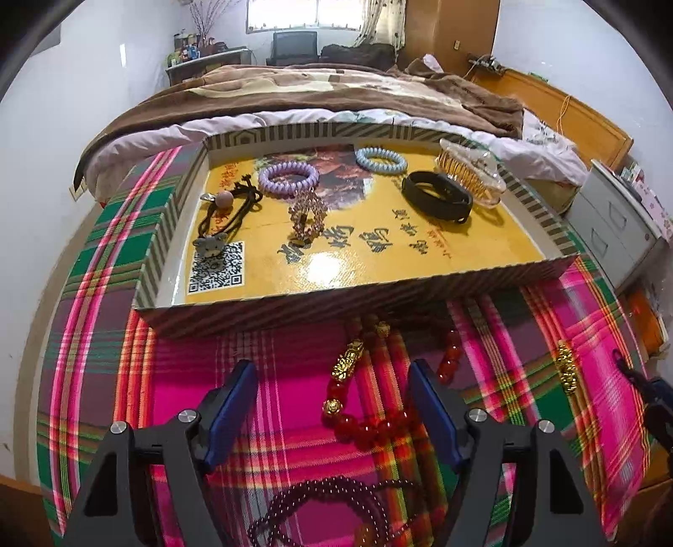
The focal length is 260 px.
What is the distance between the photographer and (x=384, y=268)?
0.16 m

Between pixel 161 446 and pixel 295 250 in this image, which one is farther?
pixel 295 250

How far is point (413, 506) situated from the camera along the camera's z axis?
0.09 m

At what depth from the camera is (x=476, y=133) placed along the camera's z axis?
60.0 cm

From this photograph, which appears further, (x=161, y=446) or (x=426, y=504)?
(x=426, y=504)

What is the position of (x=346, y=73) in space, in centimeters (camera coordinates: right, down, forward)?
(8.2, -141.9, 120.9)

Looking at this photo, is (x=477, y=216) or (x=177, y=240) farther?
(x=477, y=216)

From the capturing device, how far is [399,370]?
0.418 feet

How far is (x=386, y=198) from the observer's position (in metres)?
0.21

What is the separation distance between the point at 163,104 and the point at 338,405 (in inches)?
35.86

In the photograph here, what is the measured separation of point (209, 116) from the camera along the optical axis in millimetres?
493

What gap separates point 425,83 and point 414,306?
5.905ft

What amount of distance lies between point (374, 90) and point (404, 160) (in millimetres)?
824

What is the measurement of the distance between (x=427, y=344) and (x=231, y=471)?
0.399 ft

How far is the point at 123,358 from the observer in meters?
0.12

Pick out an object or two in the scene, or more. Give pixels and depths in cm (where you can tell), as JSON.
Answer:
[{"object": "dark purple bead strand", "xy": [337, 509]}, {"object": "striped tray", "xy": [358, 301], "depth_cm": 12.6}, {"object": "black band", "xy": [435, 200]}]

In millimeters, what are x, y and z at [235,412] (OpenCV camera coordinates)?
(-37, 44, 85)

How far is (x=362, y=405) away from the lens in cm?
11.6
